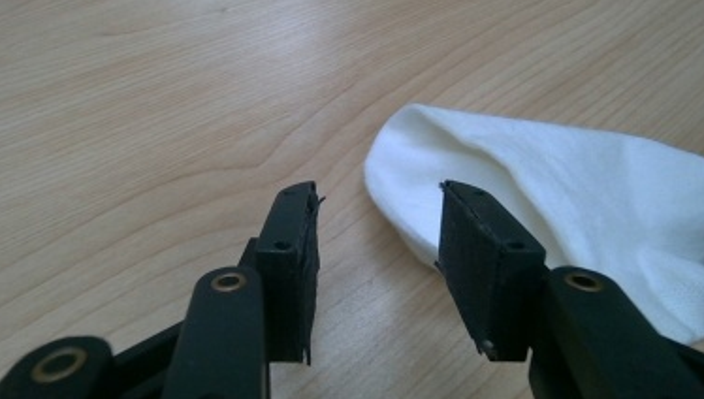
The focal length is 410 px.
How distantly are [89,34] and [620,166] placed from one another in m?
0.228

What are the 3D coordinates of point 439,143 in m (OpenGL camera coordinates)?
(0.029, 0.019, -0.137)

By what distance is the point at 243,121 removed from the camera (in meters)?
0.162

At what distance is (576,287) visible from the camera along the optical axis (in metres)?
0.068

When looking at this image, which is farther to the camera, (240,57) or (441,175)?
(240,57)

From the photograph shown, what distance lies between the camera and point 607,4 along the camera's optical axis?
8.91 inches

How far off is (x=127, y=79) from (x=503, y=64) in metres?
0.169

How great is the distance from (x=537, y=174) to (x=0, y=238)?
169mm

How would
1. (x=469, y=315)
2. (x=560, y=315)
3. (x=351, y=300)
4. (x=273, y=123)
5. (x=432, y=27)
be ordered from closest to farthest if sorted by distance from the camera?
(x=560, y=315), (x=469, y=315), (x=351, y=300), (x=273, y=123), (x=432, y=27)

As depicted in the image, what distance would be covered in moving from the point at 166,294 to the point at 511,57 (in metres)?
0.179

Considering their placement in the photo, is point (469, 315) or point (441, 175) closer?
point (469, 315)

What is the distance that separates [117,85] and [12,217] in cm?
6.7

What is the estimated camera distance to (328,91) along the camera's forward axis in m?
0.174

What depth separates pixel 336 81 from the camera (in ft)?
0.585

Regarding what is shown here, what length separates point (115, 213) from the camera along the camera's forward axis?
13.5cm

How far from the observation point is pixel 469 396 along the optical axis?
11.3 centimetres

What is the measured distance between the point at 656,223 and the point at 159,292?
0.154m

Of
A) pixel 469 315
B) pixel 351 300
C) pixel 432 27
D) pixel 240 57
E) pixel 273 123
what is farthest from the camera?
pixel 432 27

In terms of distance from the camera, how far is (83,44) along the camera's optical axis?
181mm

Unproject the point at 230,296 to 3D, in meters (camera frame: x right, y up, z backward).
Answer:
(-0.020, -0.016, -0.066)

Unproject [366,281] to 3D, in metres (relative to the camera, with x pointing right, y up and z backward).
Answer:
(0.004, -0.026, -0.129)

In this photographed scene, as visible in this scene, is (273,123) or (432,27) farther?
(432,27)

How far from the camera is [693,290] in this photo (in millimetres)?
110
